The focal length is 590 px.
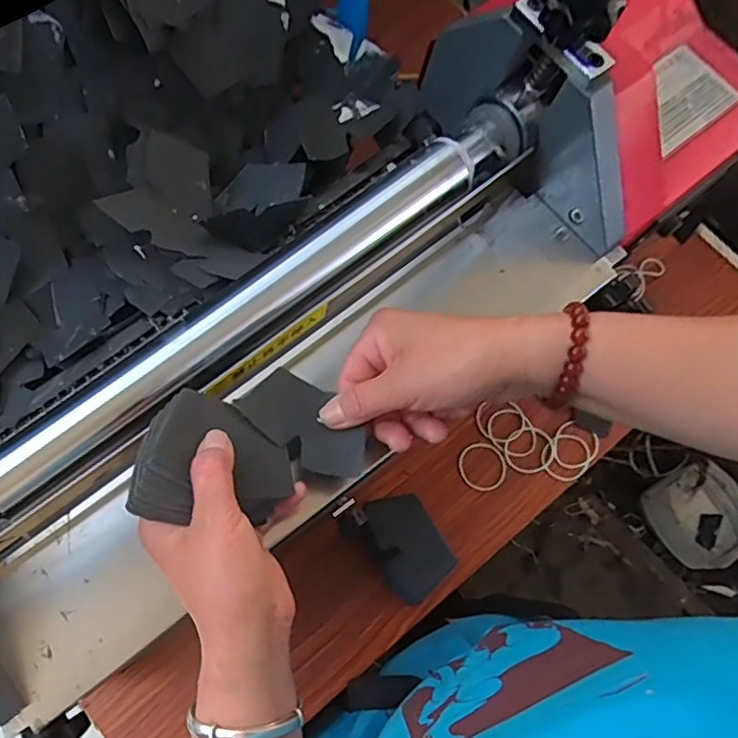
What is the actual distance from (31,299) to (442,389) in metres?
0.35

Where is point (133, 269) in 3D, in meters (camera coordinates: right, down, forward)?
(-0.191, -0.079, 0.470)

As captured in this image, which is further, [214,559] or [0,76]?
[0,76]

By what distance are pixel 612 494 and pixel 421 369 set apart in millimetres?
1182

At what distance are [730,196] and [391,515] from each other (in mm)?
1315

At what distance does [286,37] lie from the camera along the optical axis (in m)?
0.55

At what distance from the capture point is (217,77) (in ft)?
1.71

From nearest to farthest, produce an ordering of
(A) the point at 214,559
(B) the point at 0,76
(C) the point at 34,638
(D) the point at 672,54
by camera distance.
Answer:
1. (A) the point at 214,559
2. (C) the point at 34,638
3. (B) the point at 0,76
4. (D) the point at 672,54

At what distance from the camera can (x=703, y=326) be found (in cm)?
32.0

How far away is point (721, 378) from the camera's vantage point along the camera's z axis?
32.0 cm

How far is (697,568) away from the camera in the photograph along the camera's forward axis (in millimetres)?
1322

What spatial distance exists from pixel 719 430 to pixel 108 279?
422 mm

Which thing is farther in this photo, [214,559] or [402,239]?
[402,239]

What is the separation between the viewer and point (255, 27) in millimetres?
528

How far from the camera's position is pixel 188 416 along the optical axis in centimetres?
31.4

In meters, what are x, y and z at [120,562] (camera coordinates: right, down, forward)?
(-0.157, 0.122, 0.341)

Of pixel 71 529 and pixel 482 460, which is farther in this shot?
pixel 482 460

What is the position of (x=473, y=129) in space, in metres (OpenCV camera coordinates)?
(0.067, -0.163, 0.471)

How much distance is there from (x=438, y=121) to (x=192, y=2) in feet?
0.70

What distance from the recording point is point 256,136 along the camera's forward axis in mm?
558

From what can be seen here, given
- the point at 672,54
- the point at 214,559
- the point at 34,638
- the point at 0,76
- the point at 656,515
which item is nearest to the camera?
the point at 214,559

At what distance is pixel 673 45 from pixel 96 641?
0.64 metres

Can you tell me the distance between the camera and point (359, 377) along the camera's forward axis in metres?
0.37
